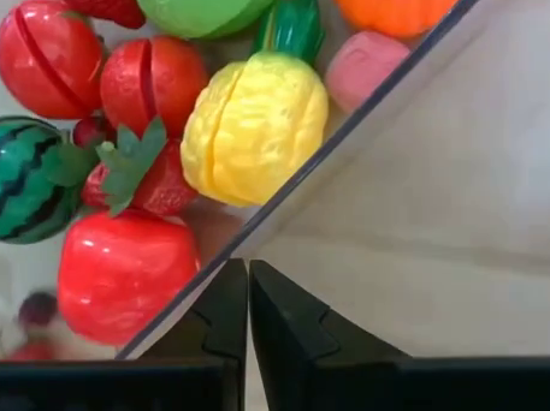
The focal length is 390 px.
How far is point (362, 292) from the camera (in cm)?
15.7
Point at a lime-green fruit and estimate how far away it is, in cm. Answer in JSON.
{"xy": [191, 16], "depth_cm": 14.5}
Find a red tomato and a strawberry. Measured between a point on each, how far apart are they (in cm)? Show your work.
Red tomato: at (130, 257), depth ≈ 15.2 cm
Strawberry: at (152, 190), depth ≈ 16.1 cm
Offset across the image ≈ 2.7 cm
Depth offset = 16.1 − 15.2 = 0.9 cm
Total distance = √(offset across the image² + depth offset²) = √(2.7² + 0.9²) = 2.8 cm
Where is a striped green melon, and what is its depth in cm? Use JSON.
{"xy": [16, 206], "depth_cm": 17.5}
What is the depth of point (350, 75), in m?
0.138
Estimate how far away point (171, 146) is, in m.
0.158
